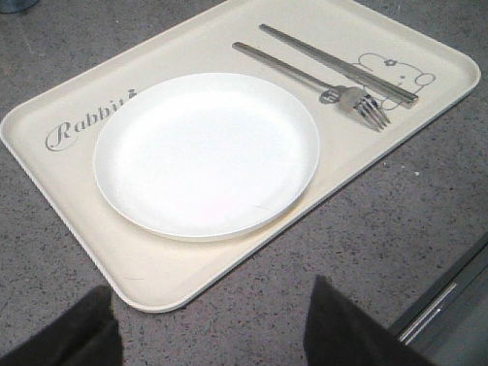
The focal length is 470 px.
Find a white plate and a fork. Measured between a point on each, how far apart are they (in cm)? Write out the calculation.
White plate: pixel (209, 154), depth ≈ 40.0 cm
Fork: pixel (353, 99), depth ≈ 41.1 cm
Difference in the image plane ≈ 13.4 cm
Depth difference = 41.1 - 40.0 = 1.1 cm
Distance = √(difference in the image plane² + depth difference²) = √(13.4² + 1.1²) = 13.4 cm
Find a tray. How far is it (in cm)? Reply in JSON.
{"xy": [156, 272], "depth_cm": 33.9}
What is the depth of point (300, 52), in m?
0.478
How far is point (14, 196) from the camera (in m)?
0.397
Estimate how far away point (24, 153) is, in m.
0.423
